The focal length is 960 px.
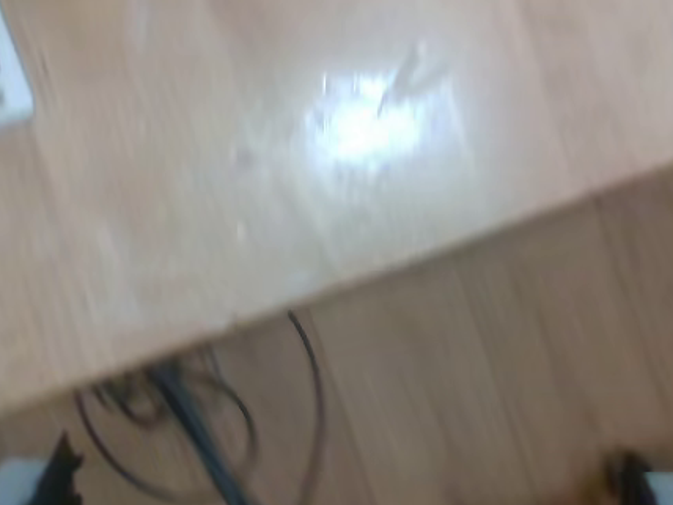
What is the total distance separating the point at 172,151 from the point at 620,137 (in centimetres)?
17.4

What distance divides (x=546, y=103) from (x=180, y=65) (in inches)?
5.57

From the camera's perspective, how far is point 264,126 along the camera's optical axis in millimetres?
357

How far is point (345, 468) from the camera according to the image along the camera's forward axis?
1.673ft

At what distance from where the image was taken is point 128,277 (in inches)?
13.93

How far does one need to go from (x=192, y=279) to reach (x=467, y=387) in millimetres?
212

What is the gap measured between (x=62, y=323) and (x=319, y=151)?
0.373 ft

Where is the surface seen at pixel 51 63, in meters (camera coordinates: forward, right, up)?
(0.347, -0.103, 0.068)

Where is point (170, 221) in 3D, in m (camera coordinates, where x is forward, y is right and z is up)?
(0.355, -0.061, 0.012)

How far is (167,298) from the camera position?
0.356m

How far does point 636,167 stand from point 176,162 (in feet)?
0.586

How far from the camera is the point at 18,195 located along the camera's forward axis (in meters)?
0.348

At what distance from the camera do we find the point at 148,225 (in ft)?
1.161

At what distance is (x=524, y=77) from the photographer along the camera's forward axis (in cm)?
36.8

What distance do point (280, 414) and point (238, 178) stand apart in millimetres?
187

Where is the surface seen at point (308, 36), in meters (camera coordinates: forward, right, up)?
(0.357, -0.010, 0.081)

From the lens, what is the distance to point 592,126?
0.376m

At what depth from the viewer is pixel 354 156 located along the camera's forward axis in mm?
362
